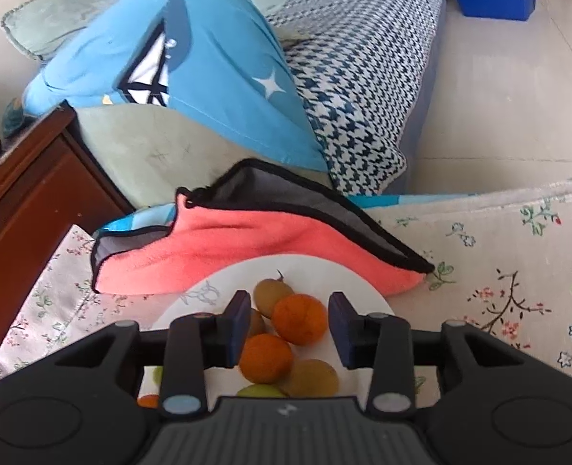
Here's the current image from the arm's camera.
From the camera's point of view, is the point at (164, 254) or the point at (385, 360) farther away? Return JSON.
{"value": "point at (164, 254)"}
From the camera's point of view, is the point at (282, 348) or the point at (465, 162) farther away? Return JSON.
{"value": "point at (465, 162)"}
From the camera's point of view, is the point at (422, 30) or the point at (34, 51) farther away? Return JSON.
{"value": "point at (422, 30)"}
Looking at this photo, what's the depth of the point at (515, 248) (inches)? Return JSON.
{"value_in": 8.0}
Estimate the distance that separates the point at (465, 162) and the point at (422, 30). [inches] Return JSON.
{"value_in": 14.6}
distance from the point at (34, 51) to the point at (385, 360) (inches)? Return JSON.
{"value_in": 32.4}
